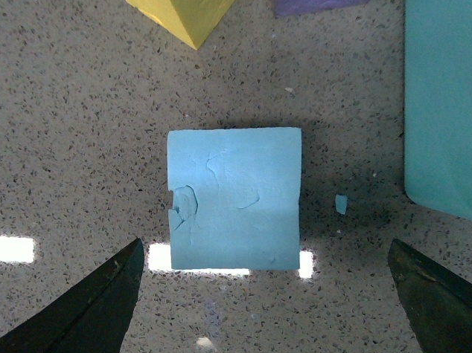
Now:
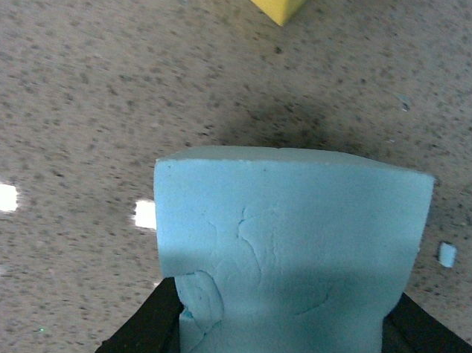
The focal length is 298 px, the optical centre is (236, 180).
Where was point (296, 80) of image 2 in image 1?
[211, 85]
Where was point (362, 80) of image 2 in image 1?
[258, 80]
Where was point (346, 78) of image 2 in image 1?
[246, 80]
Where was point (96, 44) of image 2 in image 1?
[72, 76]
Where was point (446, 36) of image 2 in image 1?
[312, 44]
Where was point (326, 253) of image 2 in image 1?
moved
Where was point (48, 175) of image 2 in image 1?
[39, 171]
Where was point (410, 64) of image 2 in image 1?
[290, 65]
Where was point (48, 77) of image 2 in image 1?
[40, 101]
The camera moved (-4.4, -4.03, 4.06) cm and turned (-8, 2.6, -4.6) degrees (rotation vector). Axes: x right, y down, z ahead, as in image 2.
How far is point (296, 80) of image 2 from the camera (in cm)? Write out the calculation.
In image 1: (211, 85)
Lens distortion: small
With the camera's turn undone = (211, 85) rotated by (8, -2.6, 4.6) degrees = (205, 34)
Shift in x = 205 - 296 = -91 px
Pixels from centre = 205 - 236 = -31 px
Depth = (focal length * move right - pixels from centre * move ahead) / shift = (298 * (-4.4) - (-31) * 4.06) / (-91) = (-1311.2 - (-125.86)) / (-91) = -1185.34 / (-91) = 13.0 cm
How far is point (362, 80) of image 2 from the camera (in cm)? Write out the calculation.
In image 1: (258, 80)
Lens distortion: small
With the camera's turn undone = (258, 80) rotated by (8, -2.6, 4.6) degrees = (255, 33)
Shift in x = 255 - 362 = -107 px
Pixels from centre = 255 - 236 = 19 px
Depth = (focal length * move right - pixels from centre * move ahead) / shift = (298 * (-4.4) - 19 * 4.06) / (-107) = (-1311.2 - 77.14) / (-107) = -1388.34 / (-107) = 13.0 cm
